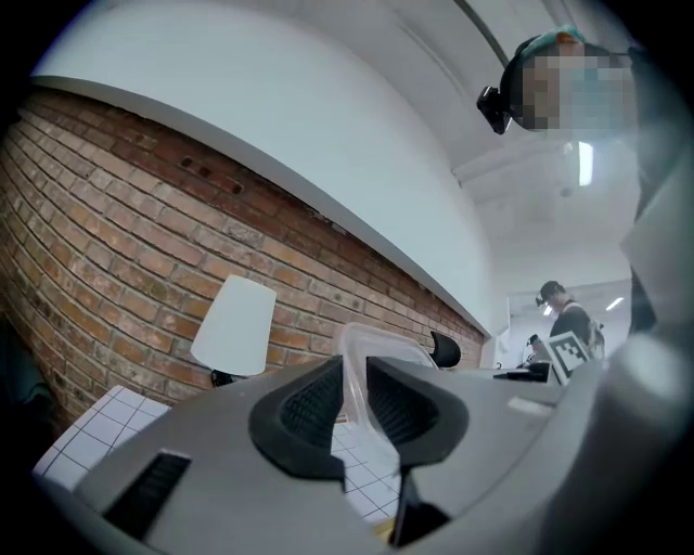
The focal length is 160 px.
1. What's the depth to the surface at (490, 263)? (Unit: mm) Just the number.
2077
2. Does the camera see the surface at (265, 208) at a greater distance than the surface at (365, 299)? Answer yes or no.
no
3. Does the camera see the surface at (453, 280) from a shorter distance than the surface at (402, 178)? Answer yes or no.
no
4. the depth at the surface at (413, 381)? (Unit: mm) Just the number.
72
5. How far are the surface at (299, 301) and the surface at (490, 263) from each other? (Unit: mm) Just the number.
2845
6. how far away is the surface at (413, 381) from the surface at (365, 299)
(Unit: mm) Just the number.
587
7. What's the distance from my viewpoint to the surface at (299, 301)? (Unit: mm) Just the number.
495
